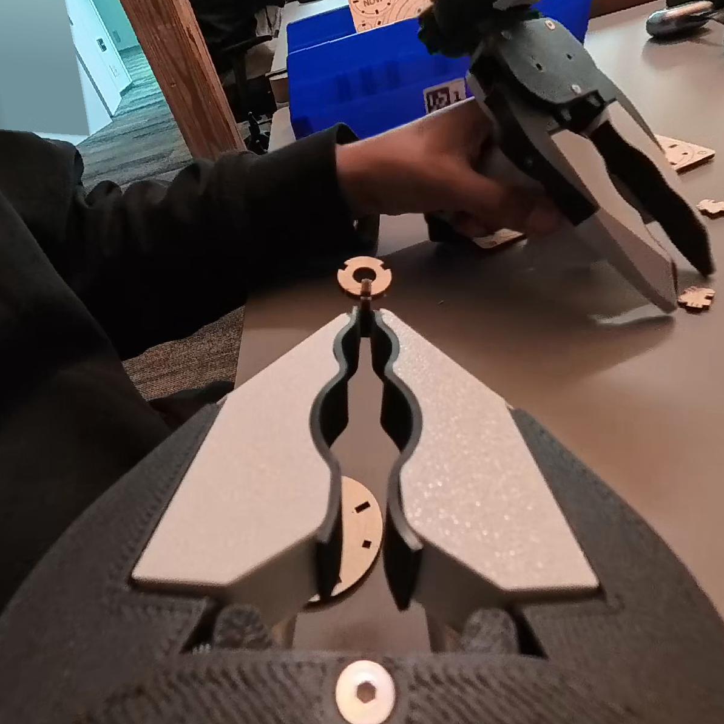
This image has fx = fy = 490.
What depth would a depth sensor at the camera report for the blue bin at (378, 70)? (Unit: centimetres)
Roughly 44.0 centimeters.
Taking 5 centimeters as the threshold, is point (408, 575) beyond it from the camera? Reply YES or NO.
YES.
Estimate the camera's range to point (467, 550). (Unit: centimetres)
Roughly 6.8 centimeters.
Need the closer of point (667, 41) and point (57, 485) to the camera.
Point (57, 485).
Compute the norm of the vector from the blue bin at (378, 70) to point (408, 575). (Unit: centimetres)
Roughly 47.0 centimeters.
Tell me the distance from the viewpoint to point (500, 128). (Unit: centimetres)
Roughly 22.3 centimeters.
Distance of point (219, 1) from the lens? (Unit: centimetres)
Roughly 186.7 centimeters.
